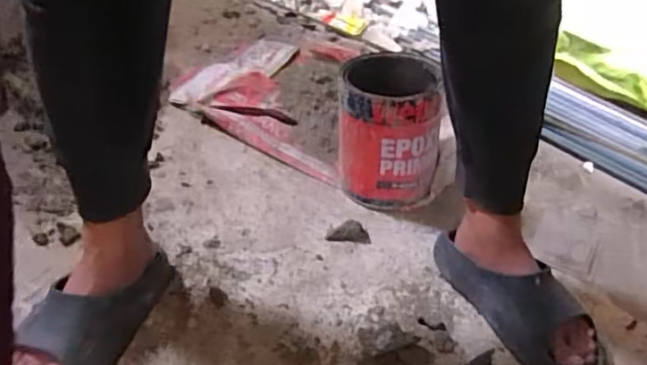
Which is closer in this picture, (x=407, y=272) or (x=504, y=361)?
(x=504, y=361)

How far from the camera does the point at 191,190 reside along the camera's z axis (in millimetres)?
967

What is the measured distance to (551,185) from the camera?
1.039m

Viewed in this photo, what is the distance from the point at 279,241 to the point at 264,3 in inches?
37.43

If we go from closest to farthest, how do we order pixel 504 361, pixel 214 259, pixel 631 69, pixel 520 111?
pixel 520 111 → pixel 504 361 → pixel 214 259 → pixel 631 69

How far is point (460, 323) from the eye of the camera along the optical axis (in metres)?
0.779

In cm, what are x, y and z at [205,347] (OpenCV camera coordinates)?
(-14.1, 19.8, 71.5)

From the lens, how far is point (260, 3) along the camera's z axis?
1.625 meters

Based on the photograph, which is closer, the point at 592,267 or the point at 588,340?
the point at 588,340

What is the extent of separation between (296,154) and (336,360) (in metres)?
0.437

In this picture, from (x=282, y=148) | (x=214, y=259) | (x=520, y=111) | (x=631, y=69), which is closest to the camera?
(x=520, y=111)

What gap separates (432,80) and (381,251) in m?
0.279

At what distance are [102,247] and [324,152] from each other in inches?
18.46

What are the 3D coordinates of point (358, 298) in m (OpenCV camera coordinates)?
(0.048, 0.157, 0.805)

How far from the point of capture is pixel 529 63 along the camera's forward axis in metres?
0.635

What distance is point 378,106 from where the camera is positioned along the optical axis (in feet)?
2.794

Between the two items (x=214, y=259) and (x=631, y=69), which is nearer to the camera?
(x=214, y=259)

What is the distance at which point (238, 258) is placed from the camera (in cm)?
84.7

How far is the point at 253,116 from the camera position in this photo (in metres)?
1.115

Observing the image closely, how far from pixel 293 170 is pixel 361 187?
5.66 inches

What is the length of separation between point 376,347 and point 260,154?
1.530ft

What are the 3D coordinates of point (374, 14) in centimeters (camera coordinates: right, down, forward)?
(13.0, -42.5, 150.8)

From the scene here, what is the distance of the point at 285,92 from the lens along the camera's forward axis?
1226mm
